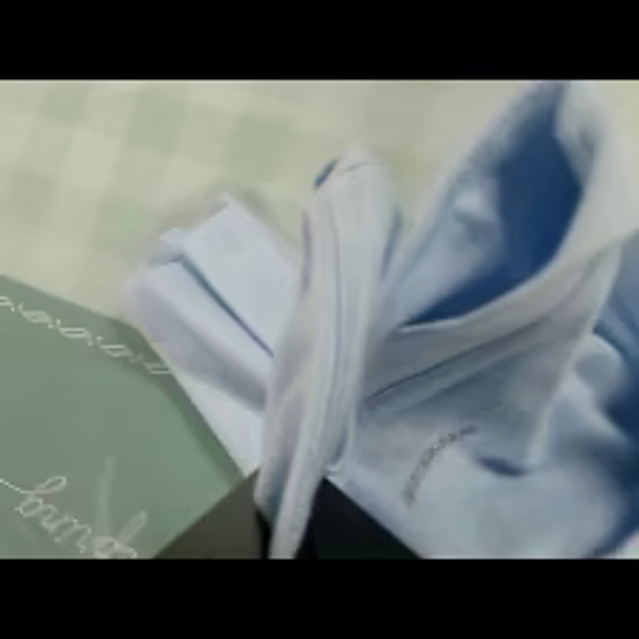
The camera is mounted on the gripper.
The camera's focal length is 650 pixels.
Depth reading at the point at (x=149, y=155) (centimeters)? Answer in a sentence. By my estimate, the point at (x=149, y=155) is 45.2 cm from the camera.
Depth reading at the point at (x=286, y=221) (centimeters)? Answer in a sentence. By my estimate, the point at (x=286, y=221) is 41.3 cm from the camera.
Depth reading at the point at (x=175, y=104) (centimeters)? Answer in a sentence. By my estimate, the point at (x=175, y=104) is 45.1 cm from the camera.
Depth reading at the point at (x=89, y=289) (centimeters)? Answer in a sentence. By my estimate, the point at (x=89, y=289) is 45.8 cm from the camera.
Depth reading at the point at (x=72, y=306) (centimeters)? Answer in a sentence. By my estimate, the point at (x=72, y=306) is 45.9 cm from the camera.
